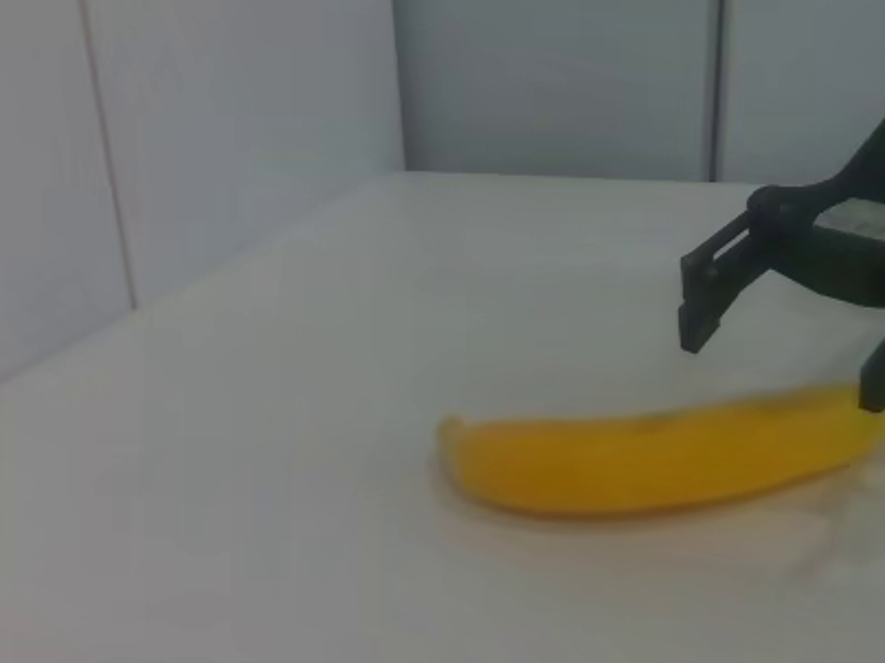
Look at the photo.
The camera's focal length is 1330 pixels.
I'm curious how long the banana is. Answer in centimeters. roughly 17.4cm
